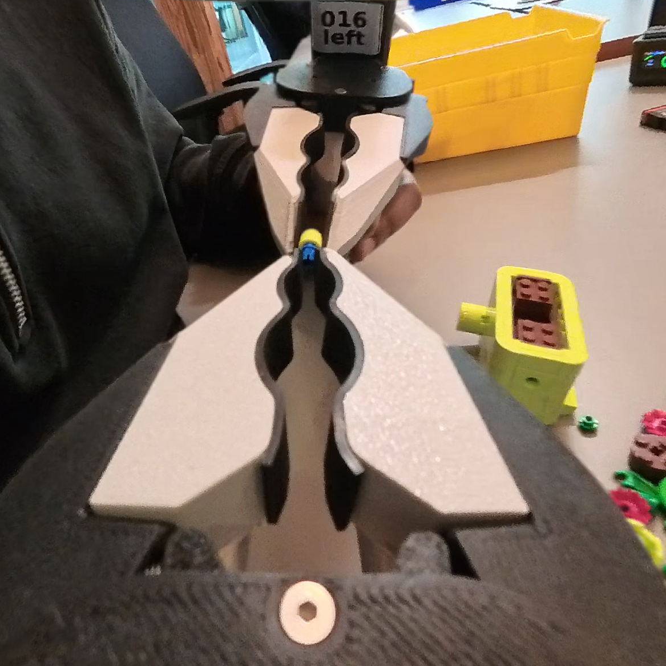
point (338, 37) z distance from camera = 24.2 centimeters
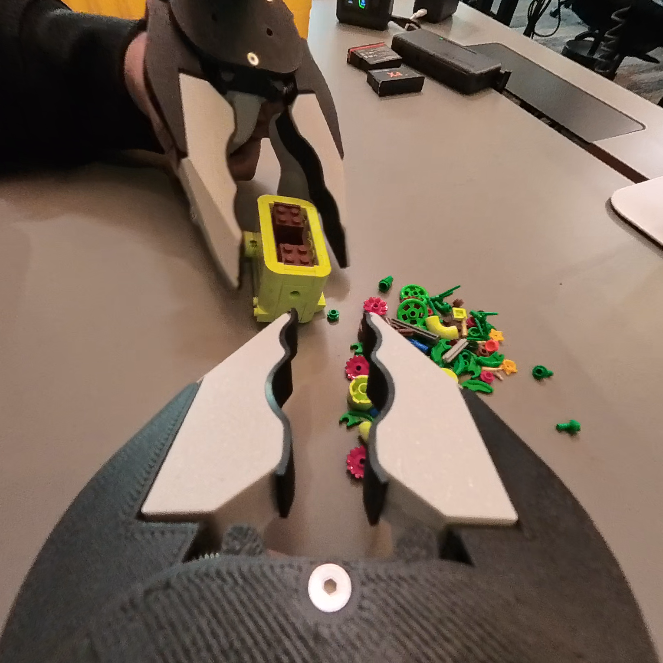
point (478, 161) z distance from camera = 33.5 centimeters
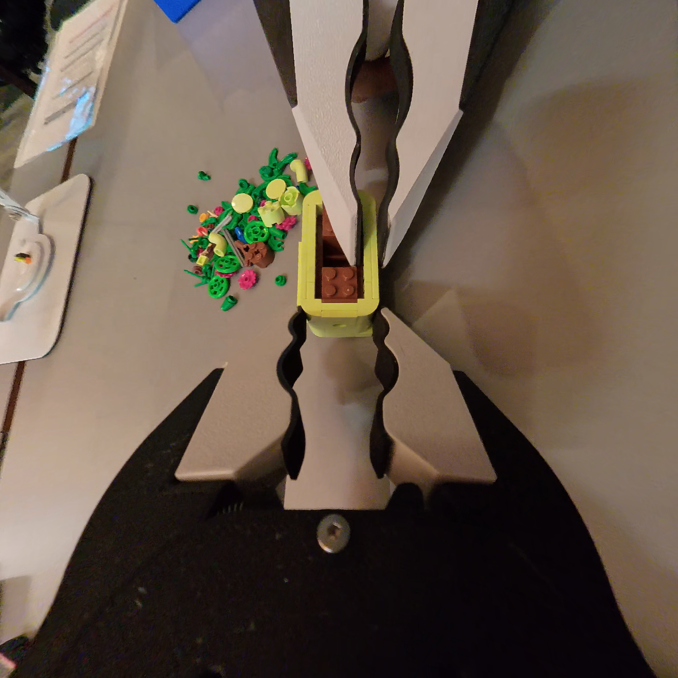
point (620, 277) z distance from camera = 12.4 centimeters
